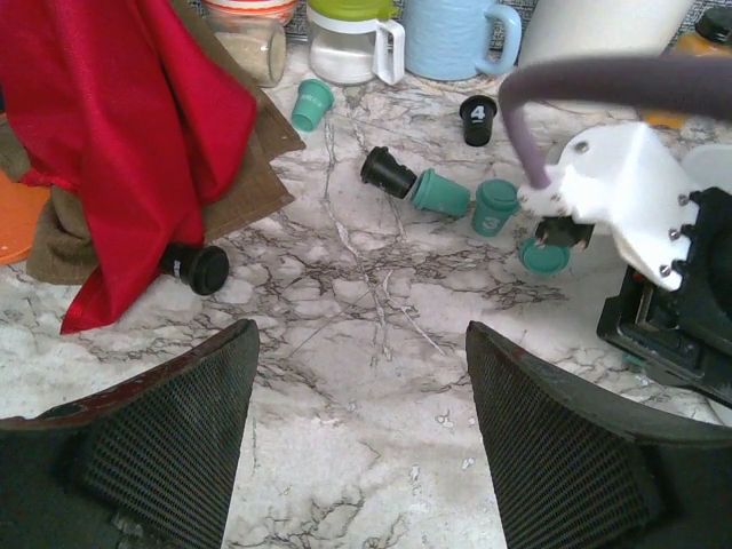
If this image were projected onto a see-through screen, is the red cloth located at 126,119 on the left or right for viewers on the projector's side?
left

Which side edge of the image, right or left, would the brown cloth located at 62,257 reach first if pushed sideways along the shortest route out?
left

